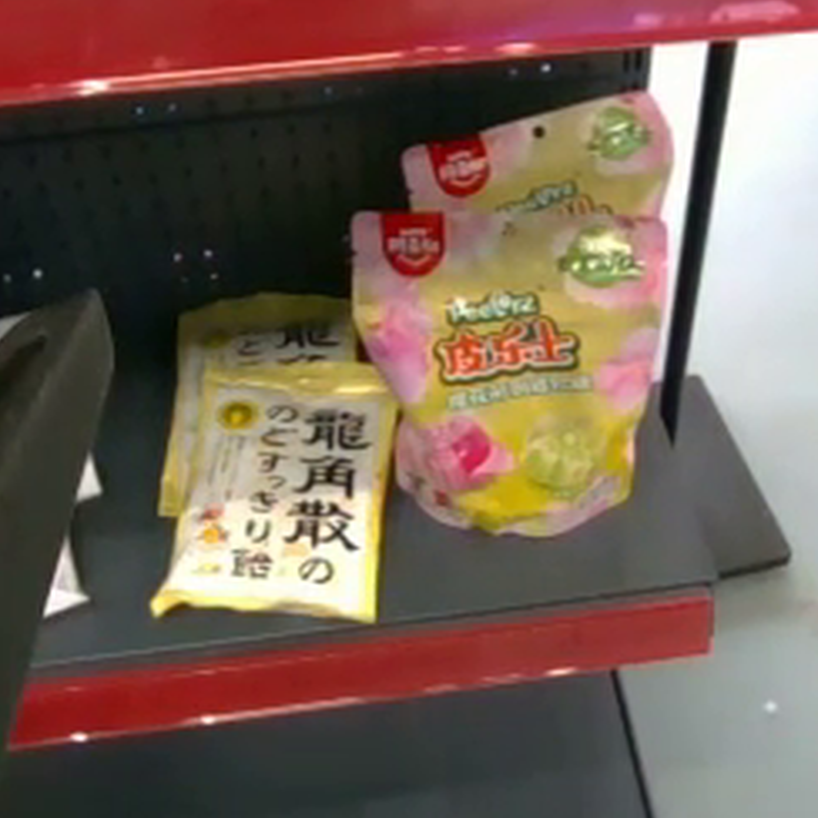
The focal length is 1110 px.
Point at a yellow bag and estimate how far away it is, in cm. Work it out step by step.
Location: (286, 504)
Endpoints: (191, 483), (381, 503)
Span in the image = sqrt((381 - 191)**2 + (503 - 483)**2) = 191 px
Physical span ~ 12.1 cm
Depth = focal length * physical span / span in the image = 1110 * 12.1 / 191 = 70.3 cm
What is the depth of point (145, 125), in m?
0.74
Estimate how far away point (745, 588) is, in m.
1.27
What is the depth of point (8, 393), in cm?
10.7
